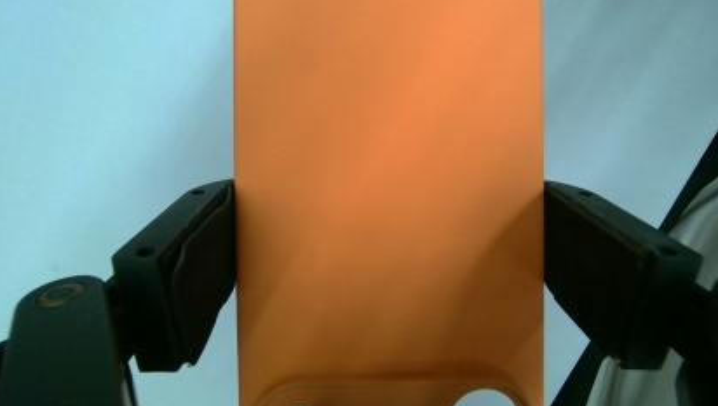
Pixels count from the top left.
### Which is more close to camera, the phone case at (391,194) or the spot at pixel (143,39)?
The phone case at (391,194)

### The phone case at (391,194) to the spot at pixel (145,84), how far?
7.1 inches

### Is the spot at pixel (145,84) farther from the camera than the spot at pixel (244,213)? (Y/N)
Y

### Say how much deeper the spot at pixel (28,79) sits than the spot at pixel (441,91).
4.6 inches

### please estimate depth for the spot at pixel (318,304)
3.3 inches

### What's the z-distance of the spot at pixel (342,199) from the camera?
3.3 inches

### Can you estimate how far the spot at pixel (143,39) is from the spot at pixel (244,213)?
6.8 inches

